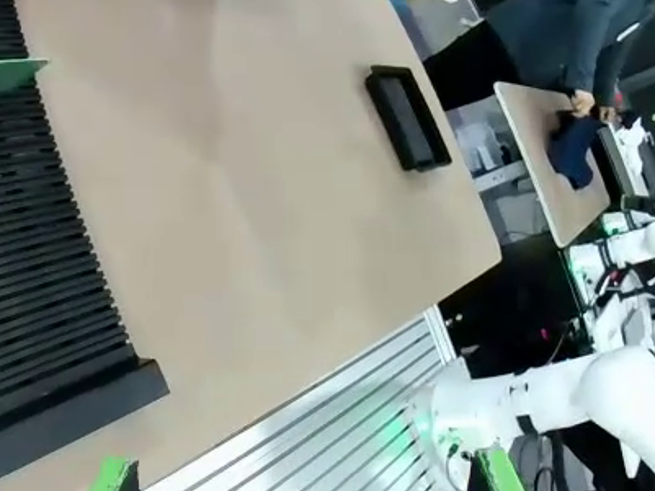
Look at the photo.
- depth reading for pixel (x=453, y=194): 104.8 cm
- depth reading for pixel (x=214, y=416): 51.6 cm
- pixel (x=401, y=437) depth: 95.2 cm
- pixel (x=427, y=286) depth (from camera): 87.2 cm
